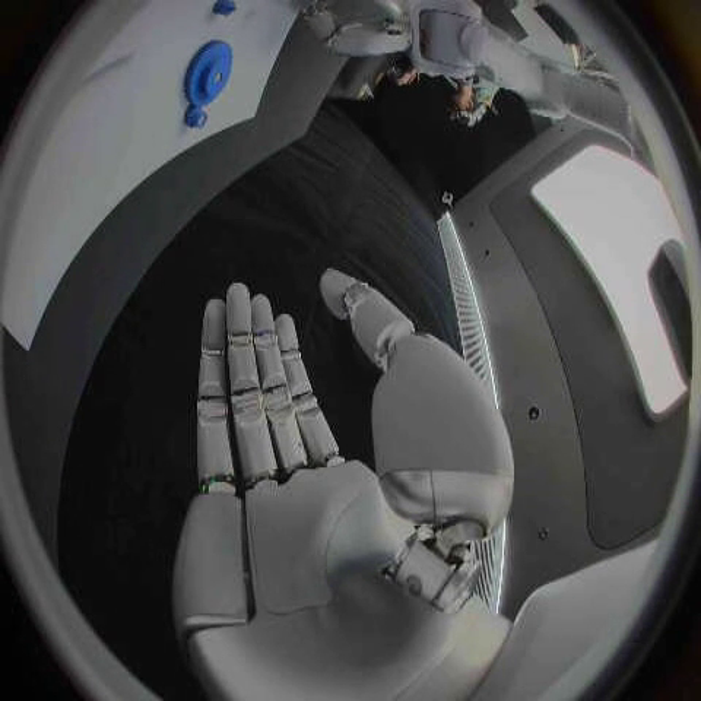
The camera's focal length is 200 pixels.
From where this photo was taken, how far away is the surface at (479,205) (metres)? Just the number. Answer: 2.14
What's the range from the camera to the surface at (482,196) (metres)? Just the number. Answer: 2.12
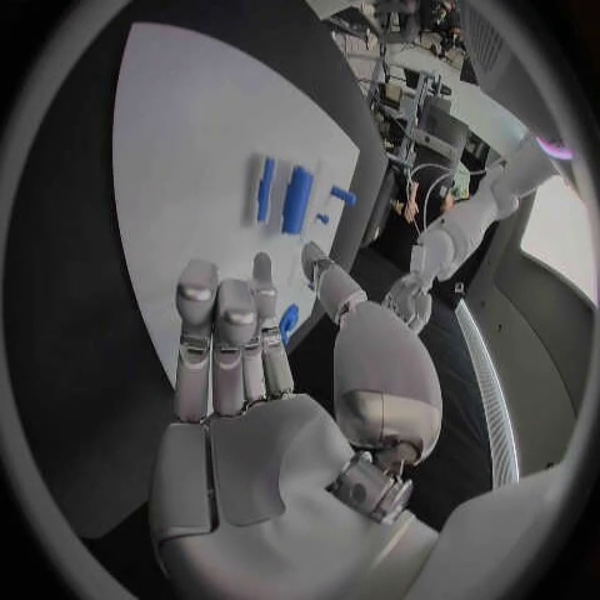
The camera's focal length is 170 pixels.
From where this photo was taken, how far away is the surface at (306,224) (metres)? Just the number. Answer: 0.26
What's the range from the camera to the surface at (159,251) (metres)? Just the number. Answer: 0.10
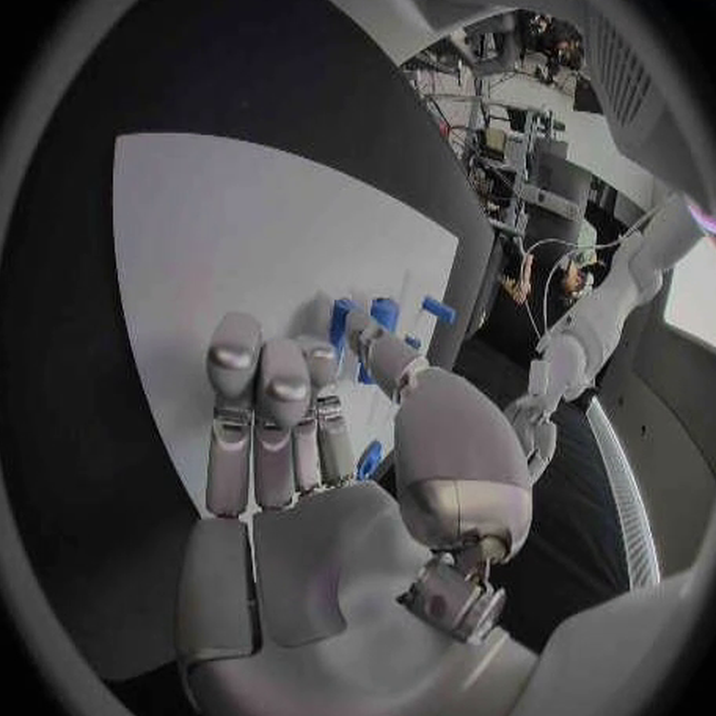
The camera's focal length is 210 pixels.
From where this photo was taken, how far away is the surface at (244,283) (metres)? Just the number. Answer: 0.10
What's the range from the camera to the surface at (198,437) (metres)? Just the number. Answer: 0.11
